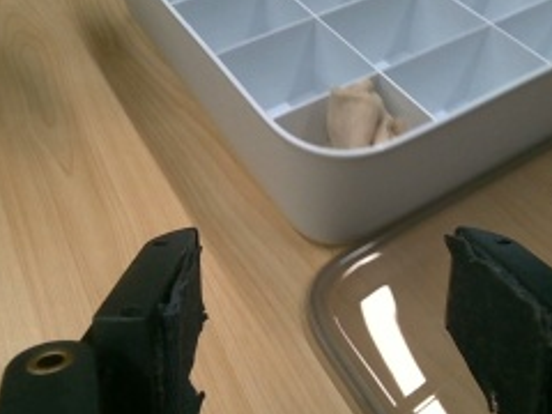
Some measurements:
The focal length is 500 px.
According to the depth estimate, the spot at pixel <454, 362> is 9 inches from the camera.
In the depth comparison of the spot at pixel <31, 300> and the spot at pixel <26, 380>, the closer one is the spot at pixel <26, 380>.
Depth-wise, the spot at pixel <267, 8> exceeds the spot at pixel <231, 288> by 4 inches.
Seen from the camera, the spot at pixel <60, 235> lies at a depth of 11 inches.
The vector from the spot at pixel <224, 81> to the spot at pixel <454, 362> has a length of 7 inches.
